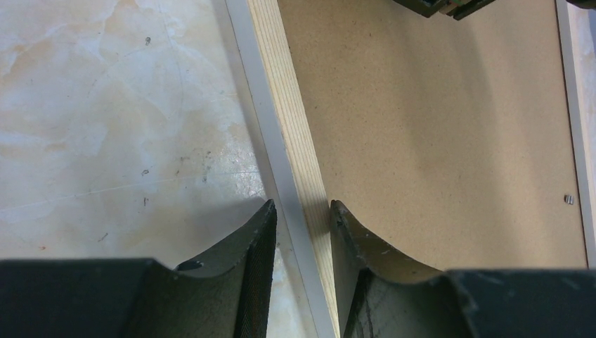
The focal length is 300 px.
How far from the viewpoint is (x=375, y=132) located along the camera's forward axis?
18.3 centimetres

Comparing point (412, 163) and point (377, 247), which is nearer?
point (377, 247)

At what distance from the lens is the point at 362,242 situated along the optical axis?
9.2cm

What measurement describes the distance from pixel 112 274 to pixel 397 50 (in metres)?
0.199

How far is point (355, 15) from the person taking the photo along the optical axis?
0.176 m

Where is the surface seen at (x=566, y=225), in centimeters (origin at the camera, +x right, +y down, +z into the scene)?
(27.2, 5.9, 31.1)

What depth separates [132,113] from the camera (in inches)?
4.84

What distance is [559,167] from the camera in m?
0.304

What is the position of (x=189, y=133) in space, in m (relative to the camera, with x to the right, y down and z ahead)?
(-0.050, -0.016, 0.134)

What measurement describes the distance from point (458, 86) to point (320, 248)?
0.536ft

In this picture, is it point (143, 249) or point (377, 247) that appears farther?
point (143, 249)

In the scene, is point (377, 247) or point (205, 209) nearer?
point (377, 247)

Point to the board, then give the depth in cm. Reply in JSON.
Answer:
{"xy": [436, 127], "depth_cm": 21.0}

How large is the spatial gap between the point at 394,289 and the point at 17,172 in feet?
0.426

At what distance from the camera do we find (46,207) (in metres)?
0.110

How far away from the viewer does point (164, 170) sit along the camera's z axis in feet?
0.424

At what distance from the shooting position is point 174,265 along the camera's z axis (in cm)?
13.1

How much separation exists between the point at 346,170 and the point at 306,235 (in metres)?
0.046
